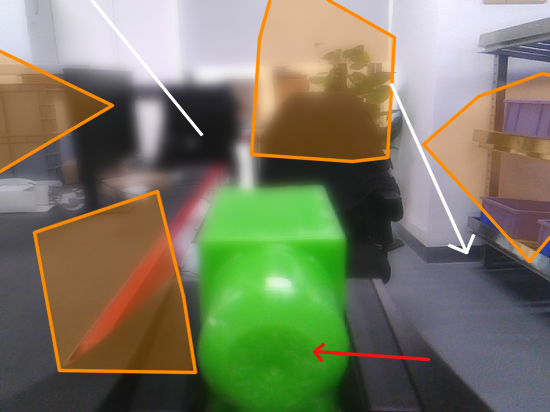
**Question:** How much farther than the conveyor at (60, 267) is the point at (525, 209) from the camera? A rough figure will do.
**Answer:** 5 ft

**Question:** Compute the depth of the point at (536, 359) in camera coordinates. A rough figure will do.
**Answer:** 6 ft

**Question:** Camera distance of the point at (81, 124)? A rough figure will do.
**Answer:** 4 ft

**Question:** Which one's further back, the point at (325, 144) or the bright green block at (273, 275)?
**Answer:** The point at (325, 144)

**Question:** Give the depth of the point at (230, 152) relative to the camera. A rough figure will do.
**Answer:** 8 ft

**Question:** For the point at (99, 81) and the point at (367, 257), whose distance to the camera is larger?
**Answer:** The point at (367, 257)

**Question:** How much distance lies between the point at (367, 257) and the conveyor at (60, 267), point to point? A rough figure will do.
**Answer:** 4 ft

